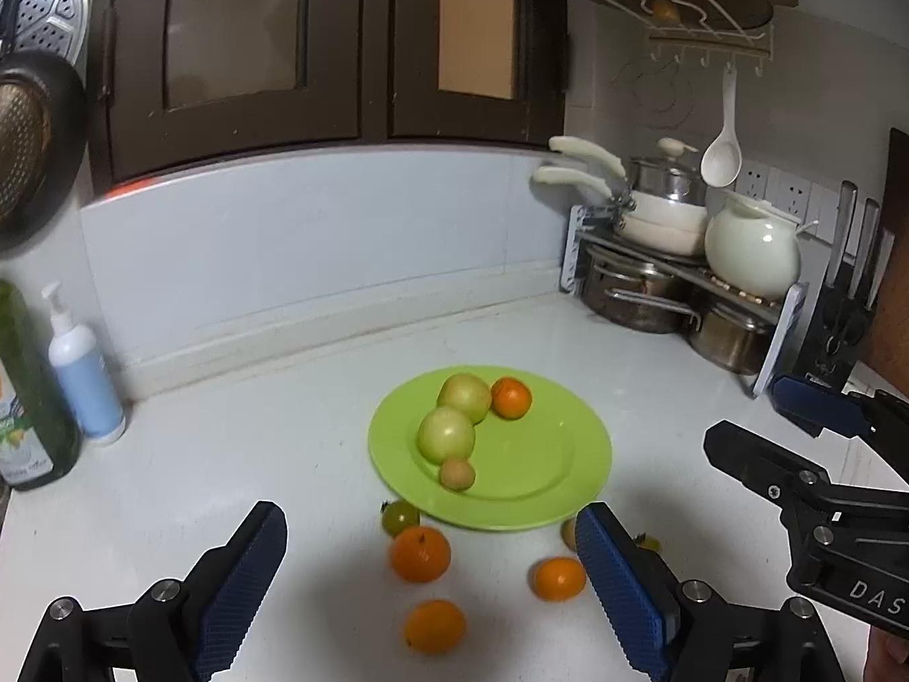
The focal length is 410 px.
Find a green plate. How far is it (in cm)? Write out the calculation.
Pixel: (541, 465)
Edges: (369, 434), (611, 461)
Apparent size = √((611 - 369)² + (461 - 434)²) = 244 px
Real size ≈ 21.4 cm
Distance = focal length × real size / apparent size = 410 × 21.4 / 244 = 36.0 cm
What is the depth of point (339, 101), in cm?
43.5
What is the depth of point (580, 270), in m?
0.67
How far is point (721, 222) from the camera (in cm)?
41.8
